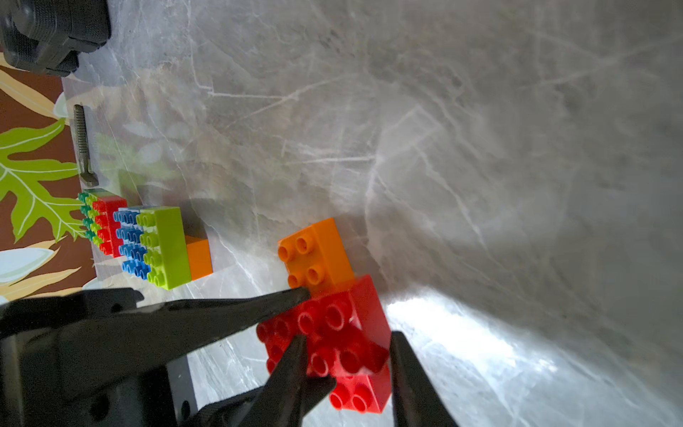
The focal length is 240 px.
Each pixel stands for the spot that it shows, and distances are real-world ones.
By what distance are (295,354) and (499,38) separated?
12.8 cm

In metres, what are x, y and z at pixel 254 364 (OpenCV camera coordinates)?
(-0.078, 0.129, 0.218)

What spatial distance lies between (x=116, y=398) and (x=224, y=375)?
0.20 metres

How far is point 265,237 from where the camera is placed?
179 millimetres

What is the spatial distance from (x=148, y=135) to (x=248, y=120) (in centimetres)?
17.8

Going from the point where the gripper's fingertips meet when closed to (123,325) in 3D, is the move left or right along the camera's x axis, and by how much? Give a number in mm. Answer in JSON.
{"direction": "left", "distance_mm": 72}

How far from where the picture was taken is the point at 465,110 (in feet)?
0.32

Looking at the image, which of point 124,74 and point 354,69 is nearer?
point 354,69

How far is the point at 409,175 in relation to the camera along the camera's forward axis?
113mm

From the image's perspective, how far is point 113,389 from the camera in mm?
86

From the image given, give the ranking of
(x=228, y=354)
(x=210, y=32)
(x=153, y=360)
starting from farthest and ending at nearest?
(x=228, y=354), (x=210, y=32), (x=153, y=360)

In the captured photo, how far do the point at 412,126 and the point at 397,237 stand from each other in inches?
1.95

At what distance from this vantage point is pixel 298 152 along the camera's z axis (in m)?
0.15

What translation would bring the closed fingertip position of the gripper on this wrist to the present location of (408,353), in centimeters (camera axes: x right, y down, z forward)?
(2.3, -0.5, -1.3)

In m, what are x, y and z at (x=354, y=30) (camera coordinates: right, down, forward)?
(0.007, -0.082, 0.117)

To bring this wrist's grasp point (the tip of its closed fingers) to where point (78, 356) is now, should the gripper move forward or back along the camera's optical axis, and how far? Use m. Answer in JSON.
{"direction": "back", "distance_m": 0.022}

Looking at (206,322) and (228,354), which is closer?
(206,322)

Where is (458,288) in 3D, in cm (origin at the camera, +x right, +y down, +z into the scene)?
(5.4, 3.2, 10.9)

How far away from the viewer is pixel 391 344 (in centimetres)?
9.1

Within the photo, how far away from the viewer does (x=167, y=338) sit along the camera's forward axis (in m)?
0.08

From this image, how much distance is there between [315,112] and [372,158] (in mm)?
44

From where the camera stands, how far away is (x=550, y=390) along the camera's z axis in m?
0.10

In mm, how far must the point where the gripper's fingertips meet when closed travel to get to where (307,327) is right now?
17

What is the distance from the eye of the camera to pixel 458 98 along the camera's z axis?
9.7 cm

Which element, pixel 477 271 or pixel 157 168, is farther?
pixel 157 168

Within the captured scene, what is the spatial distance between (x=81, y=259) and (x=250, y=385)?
60.5cm

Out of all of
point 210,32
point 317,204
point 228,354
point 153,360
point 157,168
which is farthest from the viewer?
point 157,168
